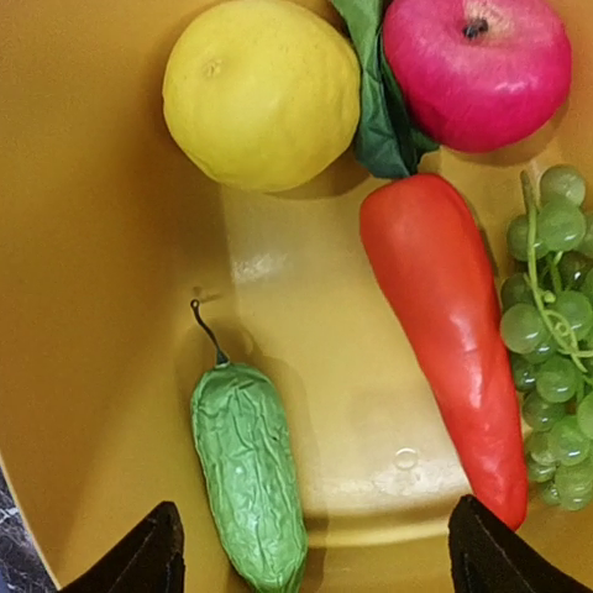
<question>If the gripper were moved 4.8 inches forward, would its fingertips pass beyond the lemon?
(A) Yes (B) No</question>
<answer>A</answer>
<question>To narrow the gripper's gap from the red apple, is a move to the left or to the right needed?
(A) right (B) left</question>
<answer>A</answer>
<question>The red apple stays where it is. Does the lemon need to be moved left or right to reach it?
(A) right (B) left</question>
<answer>A</answer>
